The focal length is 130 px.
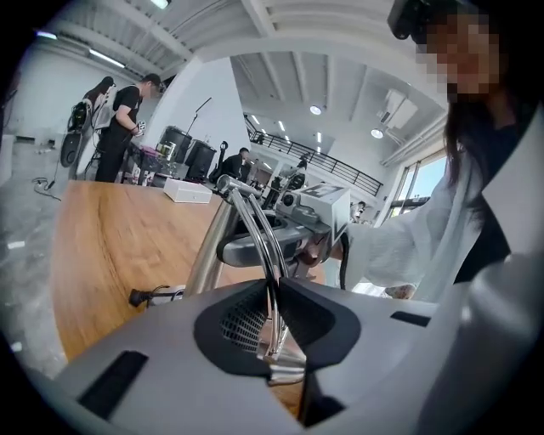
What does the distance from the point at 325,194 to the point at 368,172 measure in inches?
307.27

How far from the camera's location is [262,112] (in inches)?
260.92

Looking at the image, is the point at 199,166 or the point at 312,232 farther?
the point at 199,166

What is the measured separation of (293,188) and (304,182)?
0.262 m

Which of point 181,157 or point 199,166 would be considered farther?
point 199,166

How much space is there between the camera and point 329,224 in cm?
16.4

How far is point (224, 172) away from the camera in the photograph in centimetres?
271.5

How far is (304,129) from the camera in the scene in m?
6.414

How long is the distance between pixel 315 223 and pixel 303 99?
913.6 centimetres

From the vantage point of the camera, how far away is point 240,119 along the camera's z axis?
3.960 m

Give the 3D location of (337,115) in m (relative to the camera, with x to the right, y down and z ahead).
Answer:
(3.730, -5.785, 5.661)

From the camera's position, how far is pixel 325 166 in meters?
6.349

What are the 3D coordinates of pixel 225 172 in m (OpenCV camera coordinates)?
(-1.036, -0.997, 2.712)

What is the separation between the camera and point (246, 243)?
4.20 inches

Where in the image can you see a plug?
(137, 297)

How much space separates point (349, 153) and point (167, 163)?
772.4 cm

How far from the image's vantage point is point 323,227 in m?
0.161

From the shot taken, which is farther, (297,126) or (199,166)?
(297,126)
